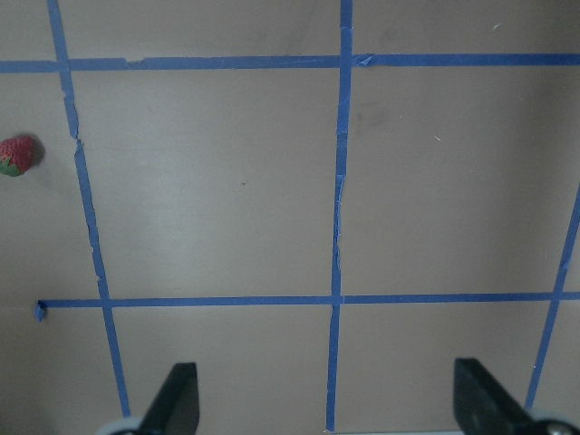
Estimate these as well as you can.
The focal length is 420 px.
the red strawberry near (16, 149) approach-axis distance ahead of gripper:
0.21 m.
the red strawberry near (16, 149) vertical alignment error from the gripper axis, hand camera:
Up: 0.10 m.
